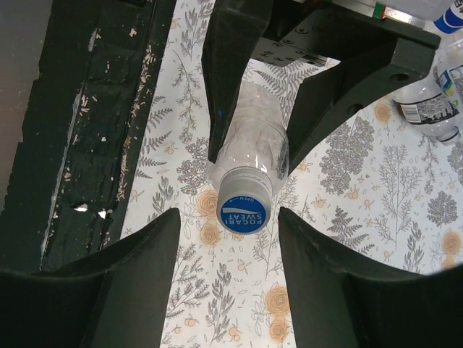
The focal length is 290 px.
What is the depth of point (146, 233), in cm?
10.4
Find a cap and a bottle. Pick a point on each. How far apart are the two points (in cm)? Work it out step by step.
Cap: pixel (244, 191), depth ≈ 14.7 cm
Bottle: pixel (248, 174), depth ≈ 16.0 cm
Offset across the image ≈ 0.9 cm
Depth offset = 16.0 - 14.7 = 1.3 cm
Straight-line distance = √(offset across the image² + depth offset²) = √(0.9² + 1.3²) = 1.6 cm
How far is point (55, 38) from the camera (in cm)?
35.8
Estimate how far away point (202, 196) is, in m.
0.39
